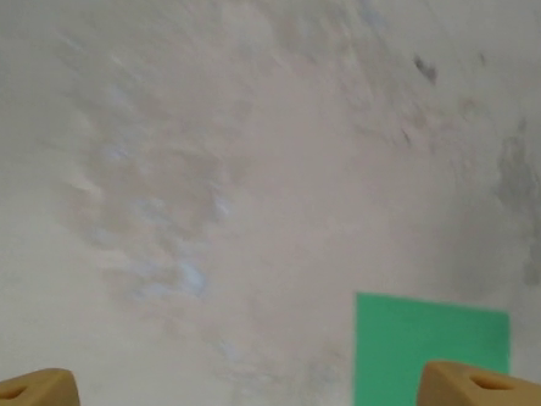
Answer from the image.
The Euclidean distance from the gripper fingertips to the green sheet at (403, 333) is 27.4 centimetres.
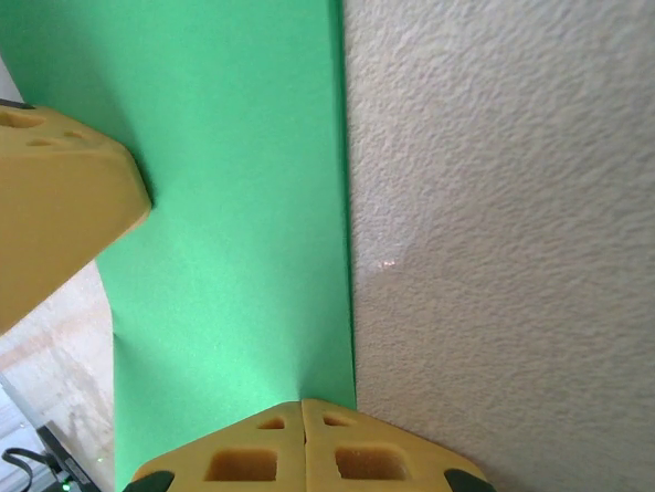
The Euclidean distance from the gripper fingertips to the green sheet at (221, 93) is 6.7 centimetres.
